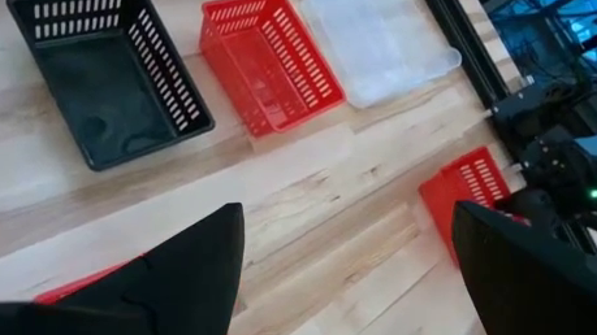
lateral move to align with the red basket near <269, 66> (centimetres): left 6.0
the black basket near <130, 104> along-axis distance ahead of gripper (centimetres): 29.6
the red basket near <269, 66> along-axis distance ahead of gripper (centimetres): 41.9
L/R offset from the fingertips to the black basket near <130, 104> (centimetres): left 18.3
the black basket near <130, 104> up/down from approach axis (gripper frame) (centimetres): down 4.2
